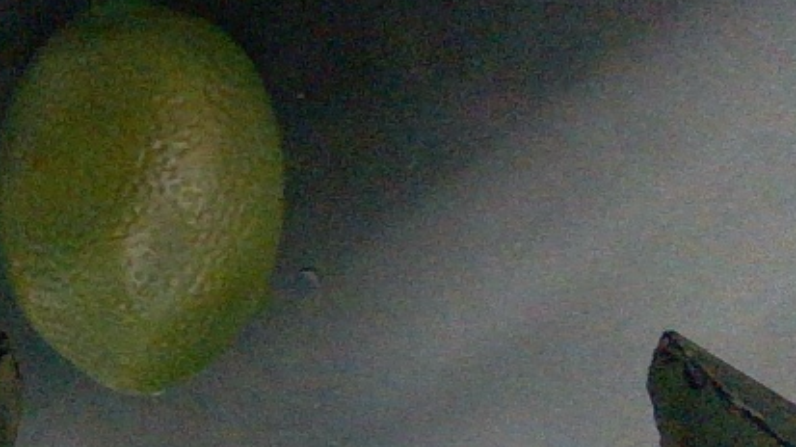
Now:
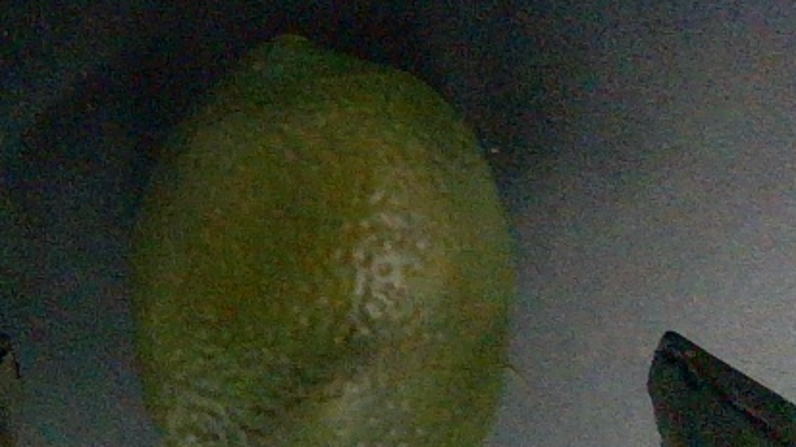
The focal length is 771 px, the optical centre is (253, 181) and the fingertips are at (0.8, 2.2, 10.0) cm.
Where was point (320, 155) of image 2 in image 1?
[124, 76]
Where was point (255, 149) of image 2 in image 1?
[73, 65]
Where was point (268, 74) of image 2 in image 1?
[101, 18]
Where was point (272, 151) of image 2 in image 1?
[84, 66]
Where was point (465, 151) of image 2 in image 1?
[241, 77]
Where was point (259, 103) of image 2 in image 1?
[86, 38]
